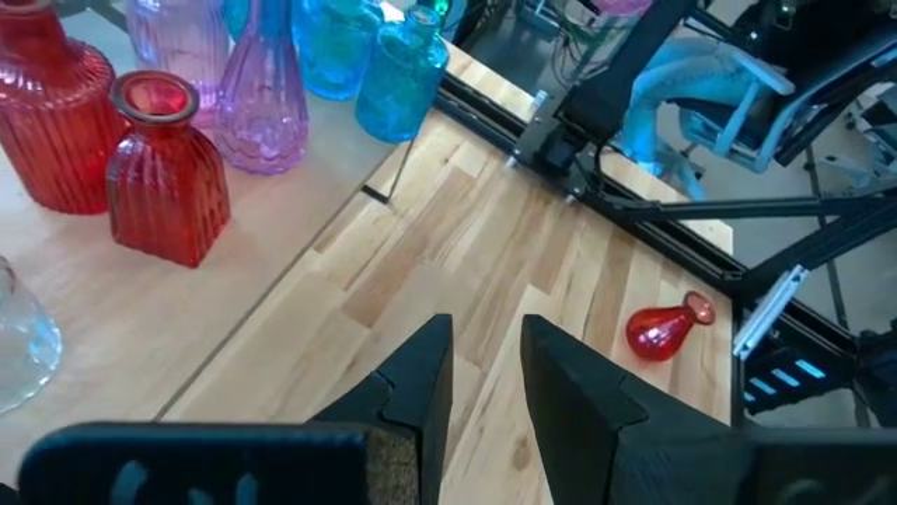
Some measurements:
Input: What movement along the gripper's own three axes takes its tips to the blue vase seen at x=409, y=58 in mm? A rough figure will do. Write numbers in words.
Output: Left: forty-five millimetres; up: eighty-one millimetres; forward: three hundred two millimetres.
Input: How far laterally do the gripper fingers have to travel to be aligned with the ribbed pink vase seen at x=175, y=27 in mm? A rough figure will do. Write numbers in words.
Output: Left: one hundred ninety millimetres.
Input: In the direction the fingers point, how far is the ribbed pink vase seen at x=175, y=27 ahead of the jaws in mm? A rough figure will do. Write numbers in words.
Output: Two hundred twenty-seven millimetres.
